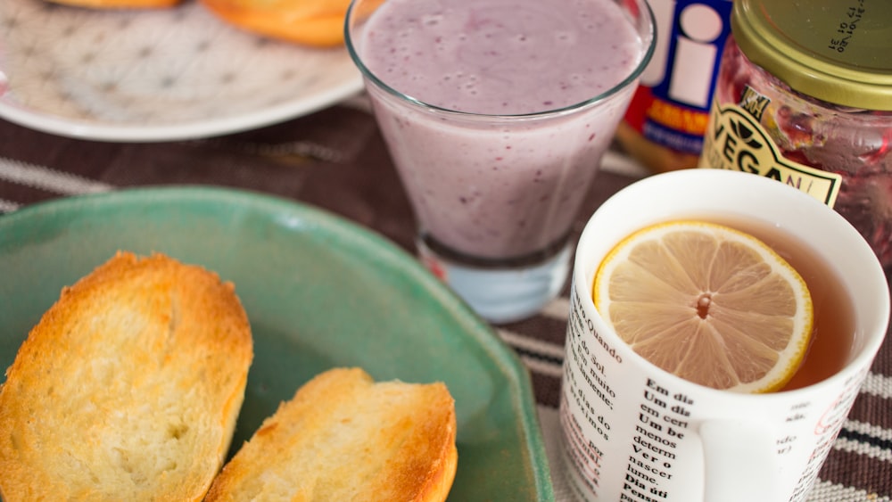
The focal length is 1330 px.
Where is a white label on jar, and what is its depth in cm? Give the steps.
Pixel: (758, 152)
Opposite edges: (708, 124), (835, 195)
Span in the image = sqrt((835 - 708)^2 + (195 - 124)^2) = 145 px
True span ≈ 4.2 cm
Depth = focal length * true span / span in the image = 1330 * 4.2 / 145 = 38.5 cm
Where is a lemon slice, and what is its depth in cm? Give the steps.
Pixel: (706, 305)
Opposite edges: (601, 264), (806, 344)
Span in the image = sqrt((806 - 601)^2 + (344 - 264)^2) = 220 px
True span ≈ 5.8 cm
Depth = focal length * true span / span in the image = 1330 * 5.8 / 220 = 35.1 cm
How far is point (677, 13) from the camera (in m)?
0.44
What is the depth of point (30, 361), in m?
0.38
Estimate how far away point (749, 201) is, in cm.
36.5
